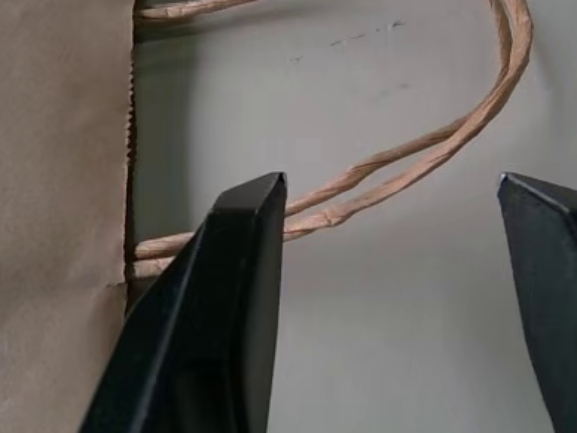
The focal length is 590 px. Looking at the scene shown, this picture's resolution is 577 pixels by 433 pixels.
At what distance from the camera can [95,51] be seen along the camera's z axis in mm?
153

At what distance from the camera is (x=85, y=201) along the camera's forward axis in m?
0.14

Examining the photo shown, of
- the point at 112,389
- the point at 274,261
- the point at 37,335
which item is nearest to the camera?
the point at 112,389

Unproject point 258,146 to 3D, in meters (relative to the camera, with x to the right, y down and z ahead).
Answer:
(-0.007, -0.016, 0.138)

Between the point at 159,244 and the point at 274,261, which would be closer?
the point at 274,261

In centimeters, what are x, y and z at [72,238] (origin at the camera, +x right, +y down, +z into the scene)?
(-4.6, 0.5, 13.3)

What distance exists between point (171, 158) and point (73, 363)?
4.9 cm

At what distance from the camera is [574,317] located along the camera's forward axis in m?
0.07

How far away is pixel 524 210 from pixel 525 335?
19 millimetres

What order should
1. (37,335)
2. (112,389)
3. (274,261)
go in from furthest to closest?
1. (37,335)
2. (274,261)
3. (112,389)

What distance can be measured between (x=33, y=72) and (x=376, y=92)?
87mm

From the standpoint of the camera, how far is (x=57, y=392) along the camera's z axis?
121 mm

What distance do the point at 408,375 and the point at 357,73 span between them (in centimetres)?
7.3

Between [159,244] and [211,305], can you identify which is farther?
[159,244]

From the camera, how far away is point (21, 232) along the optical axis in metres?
0.14

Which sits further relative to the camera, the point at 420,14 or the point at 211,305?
the point at 420,14

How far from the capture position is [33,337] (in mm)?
127

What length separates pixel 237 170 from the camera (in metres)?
0.14

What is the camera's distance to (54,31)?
6.17 inches

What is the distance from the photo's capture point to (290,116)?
139 millimetres

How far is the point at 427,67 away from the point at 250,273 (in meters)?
0.08

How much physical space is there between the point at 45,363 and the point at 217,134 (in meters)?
0.06

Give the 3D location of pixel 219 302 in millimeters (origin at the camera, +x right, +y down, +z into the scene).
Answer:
(-8, 10, 69)
